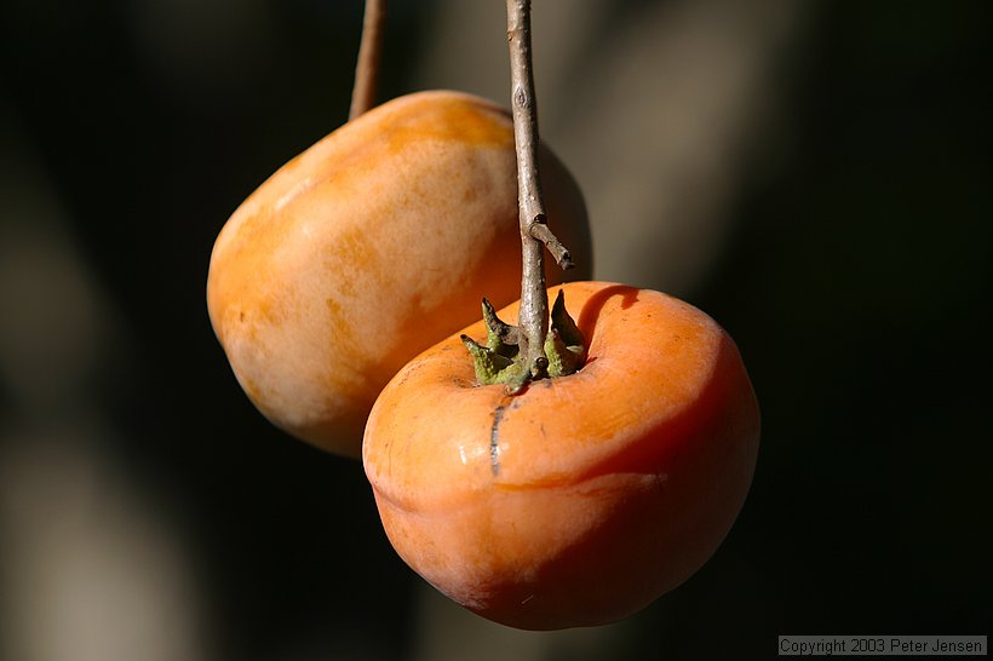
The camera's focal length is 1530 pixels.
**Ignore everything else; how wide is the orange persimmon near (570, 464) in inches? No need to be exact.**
Roughly 3 inches.

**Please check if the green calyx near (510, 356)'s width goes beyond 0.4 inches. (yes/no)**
Yes.

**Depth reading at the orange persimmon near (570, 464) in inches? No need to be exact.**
Roughly 11 inches.

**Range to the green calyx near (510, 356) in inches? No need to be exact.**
Roughly 12 inches.

